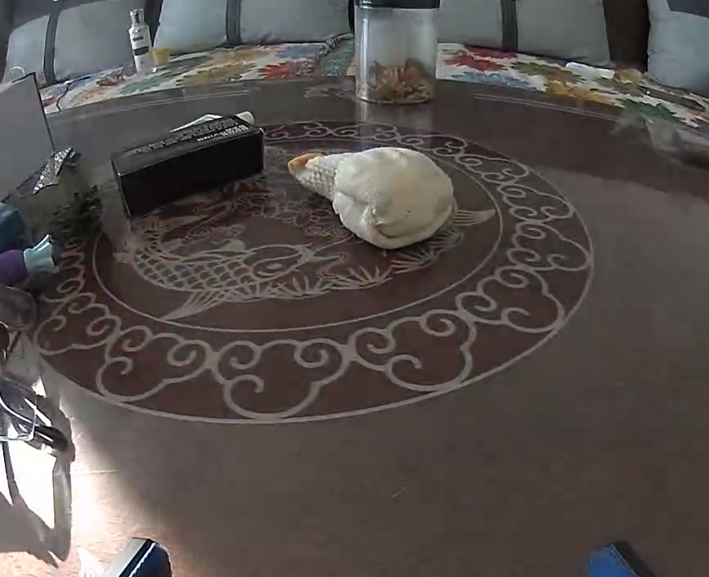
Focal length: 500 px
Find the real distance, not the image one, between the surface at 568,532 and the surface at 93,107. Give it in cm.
74.8
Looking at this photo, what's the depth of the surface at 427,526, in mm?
145
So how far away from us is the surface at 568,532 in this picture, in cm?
14.0
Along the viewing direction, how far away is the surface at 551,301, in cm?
23.4
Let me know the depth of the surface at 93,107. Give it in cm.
62.8
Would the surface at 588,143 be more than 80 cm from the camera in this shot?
No.
